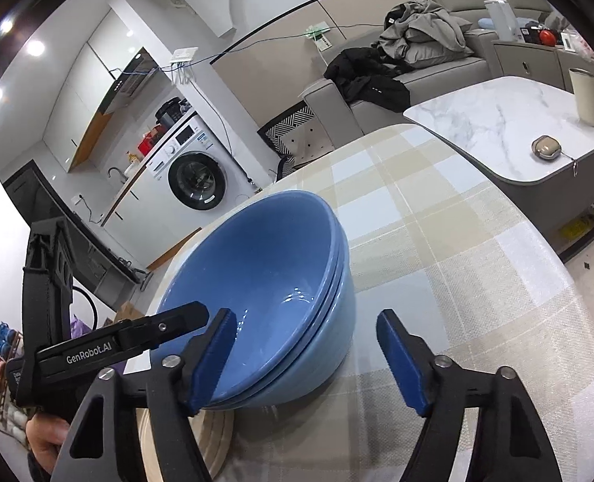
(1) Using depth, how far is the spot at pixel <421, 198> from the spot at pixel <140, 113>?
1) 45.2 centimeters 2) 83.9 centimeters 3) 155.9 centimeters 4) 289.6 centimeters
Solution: 4) 289.6 centimeters
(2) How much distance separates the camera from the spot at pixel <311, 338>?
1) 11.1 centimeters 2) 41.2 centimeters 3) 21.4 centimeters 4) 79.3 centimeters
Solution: 1) 11.1 centimeters
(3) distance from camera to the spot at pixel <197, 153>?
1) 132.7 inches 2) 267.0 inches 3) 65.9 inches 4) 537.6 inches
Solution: 3) 65.9 inches
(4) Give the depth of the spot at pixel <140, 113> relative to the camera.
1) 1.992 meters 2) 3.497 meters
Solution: 1) 1.992 meters
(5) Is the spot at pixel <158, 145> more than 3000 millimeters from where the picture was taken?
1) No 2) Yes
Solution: 1) No
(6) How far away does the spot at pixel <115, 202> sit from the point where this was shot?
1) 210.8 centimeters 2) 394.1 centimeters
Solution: 1) 210.8 centimeters
